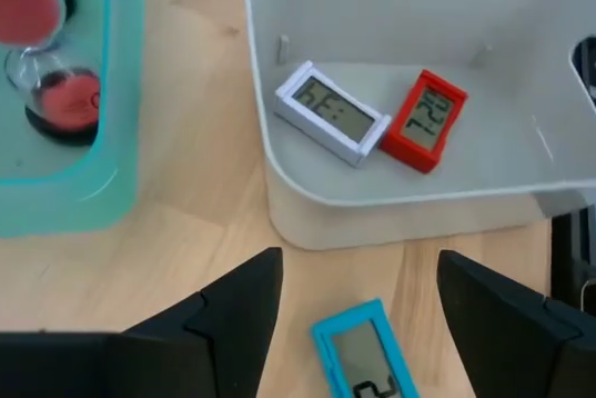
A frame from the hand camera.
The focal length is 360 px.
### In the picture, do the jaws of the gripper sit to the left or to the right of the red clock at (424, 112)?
Left

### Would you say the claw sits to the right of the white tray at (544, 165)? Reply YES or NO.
NO

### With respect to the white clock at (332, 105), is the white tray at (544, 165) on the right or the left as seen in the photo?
Right

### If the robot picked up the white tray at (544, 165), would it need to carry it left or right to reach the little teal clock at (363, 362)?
Left

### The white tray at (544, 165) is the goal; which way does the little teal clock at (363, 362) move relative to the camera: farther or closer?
Farther

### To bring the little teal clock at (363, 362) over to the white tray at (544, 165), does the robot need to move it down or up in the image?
Up

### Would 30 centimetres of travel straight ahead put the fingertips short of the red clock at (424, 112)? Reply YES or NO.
NO

